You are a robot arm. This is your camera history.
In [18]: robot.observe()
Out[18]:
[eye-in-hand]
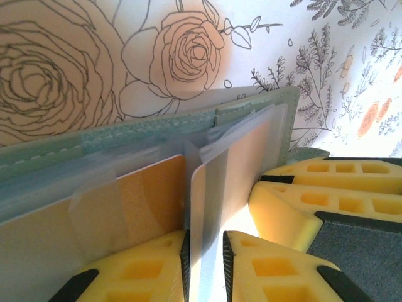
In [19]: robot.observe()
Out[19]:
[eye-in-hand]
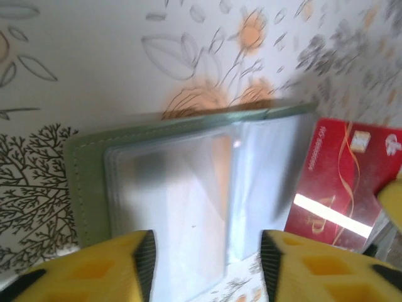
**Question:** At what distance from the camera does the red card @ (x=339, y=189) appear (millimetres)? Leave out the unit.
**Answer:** 149

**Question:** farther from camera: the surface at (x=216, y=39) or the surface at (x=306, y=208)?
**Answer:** surface at (x=306, y=208)

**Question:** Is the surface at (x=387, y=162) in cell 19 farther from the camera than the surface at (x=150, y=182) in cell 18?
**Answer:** yes

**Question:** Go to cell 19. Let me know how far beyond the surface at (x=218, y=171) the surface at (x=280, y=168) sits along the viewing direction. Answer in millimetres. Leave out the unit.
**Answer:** 39

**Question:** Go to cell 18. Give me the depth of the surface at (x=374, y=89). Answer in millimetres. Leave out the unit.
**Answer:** 202

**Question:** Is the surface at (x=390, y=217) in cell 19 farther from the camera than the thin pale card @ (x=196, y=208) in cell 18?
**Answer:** yes

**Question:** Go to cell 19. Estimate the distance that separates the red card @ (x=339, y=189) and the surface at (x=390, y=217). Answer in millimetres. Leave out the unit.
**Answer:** 31

